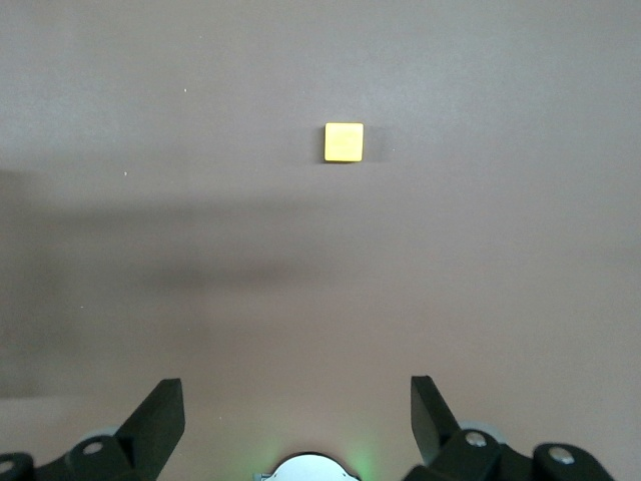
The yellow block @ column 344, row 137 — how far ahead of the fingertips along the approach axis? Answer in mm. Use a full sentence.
The remaining forward travel before the fingers are even with the yellow block @ column 344, row 137 is 383 millimetres.
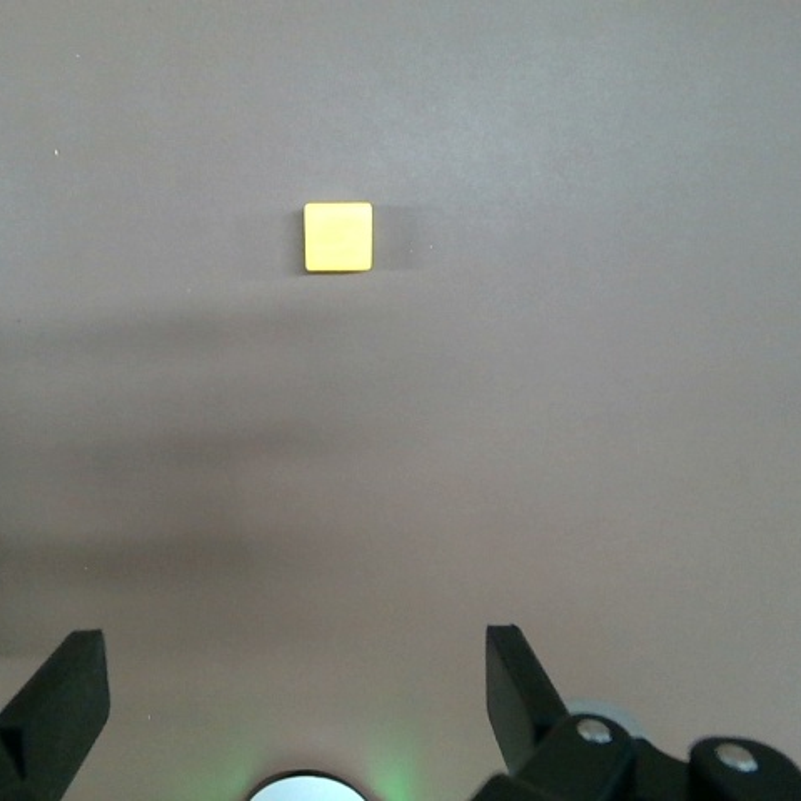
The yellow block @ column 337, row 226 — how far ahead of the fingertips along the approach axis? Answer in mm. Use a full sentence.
The remaining forward travel before the fingers are even with the yellow block @ column 337, row 226 is 345 millimetres.
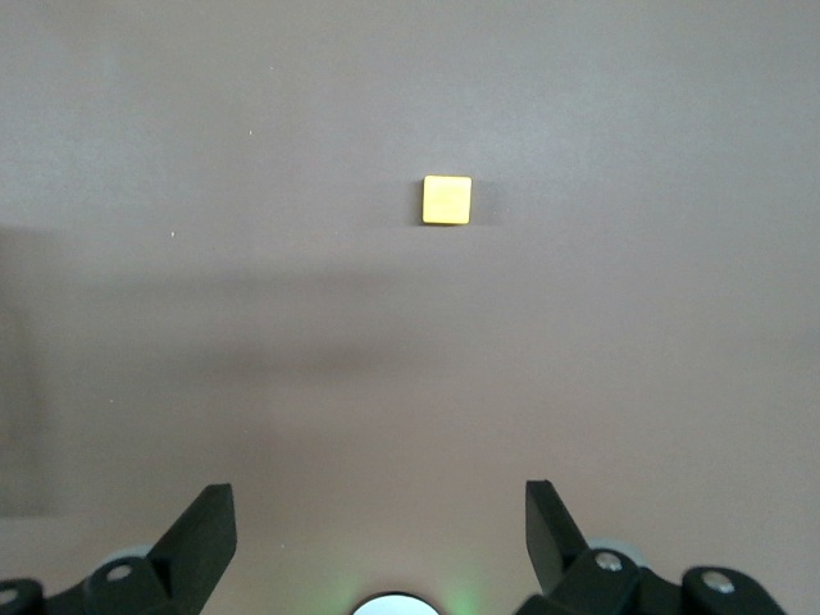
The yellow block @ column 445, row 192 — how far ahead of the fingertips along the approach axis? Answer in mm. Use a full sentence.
The remaining forward travel before the fingers are even with the yellow block @ column 445, row 192 is 397 millimetres.
